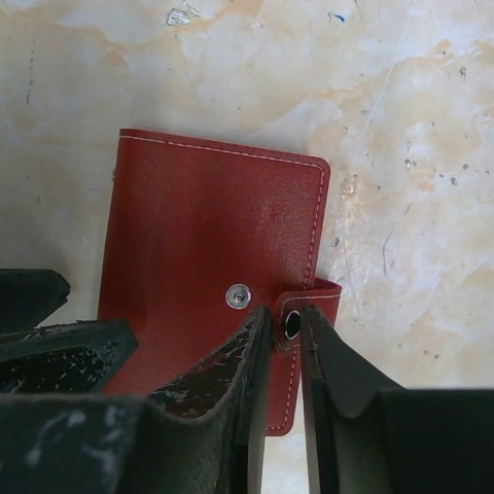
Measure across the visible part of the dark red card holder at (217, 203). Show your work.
Physical span ≈ 8.4 cm
Edges: (103, 266), (337, 302)
Apparent span = √((337 − 103)² + (302 − 266)²) = 237 px
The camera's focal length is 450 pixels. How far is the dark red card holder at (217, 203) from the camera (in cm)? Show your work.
Depth = focal length × physical span ÷ apparent span = 450 × 8.4 ÷ 237 = 15.9 cm
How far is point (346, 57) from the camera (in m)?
0.169
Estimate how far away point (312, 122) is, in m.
0.171
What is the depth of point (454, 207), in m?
0.185
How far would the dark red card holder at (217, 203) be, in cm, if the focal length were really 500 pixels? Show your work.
Depth = focal length × physical span ÷ apparent span = 500 × 8.4 ÷ 237 = 17.7 cm
